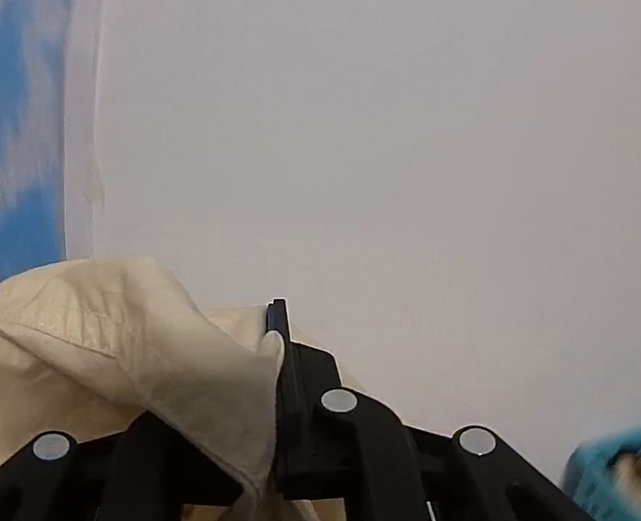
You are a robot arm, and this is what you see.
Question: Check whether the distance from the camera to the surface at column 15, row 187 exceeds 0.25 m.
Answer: Yes

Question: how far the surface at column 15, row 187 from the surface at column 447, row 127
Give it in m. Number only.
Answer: 0.425

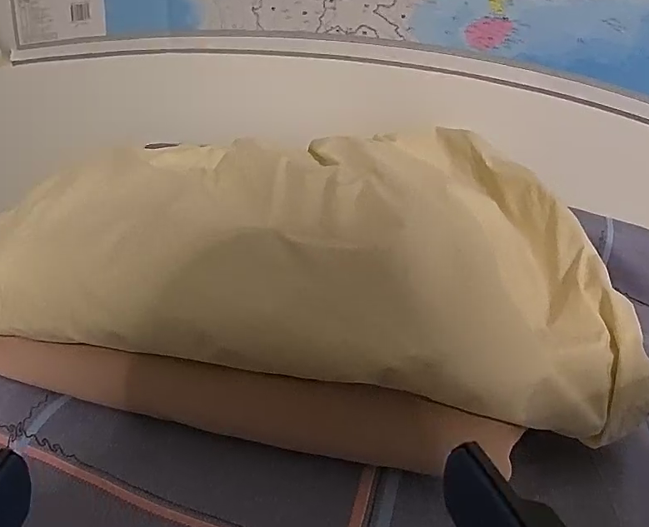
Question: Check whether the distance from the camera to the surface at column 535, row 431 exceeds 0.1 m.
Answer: Yes

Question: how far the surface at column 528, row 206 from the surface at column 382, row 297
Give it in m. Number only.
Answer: 0.135

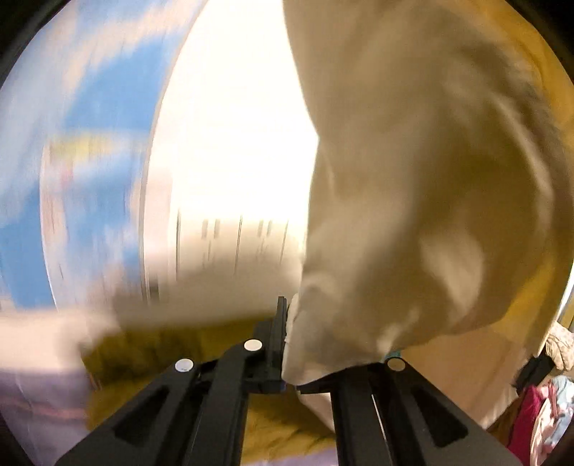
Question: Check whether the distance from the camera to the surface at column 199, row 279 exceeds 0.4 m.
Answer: No

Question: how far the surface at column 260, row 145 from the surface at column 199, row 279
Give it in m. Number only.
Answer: 0.180

